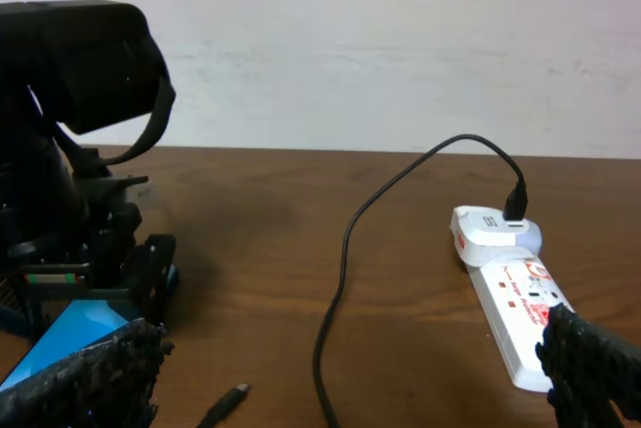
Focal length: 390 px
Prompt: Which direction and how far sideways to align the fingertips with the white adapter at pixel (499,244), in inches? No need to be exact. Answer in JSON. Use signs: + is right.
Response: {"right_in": 5}

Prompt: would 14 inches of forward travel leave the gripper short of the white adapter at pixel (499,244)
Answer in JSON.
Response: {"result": false}

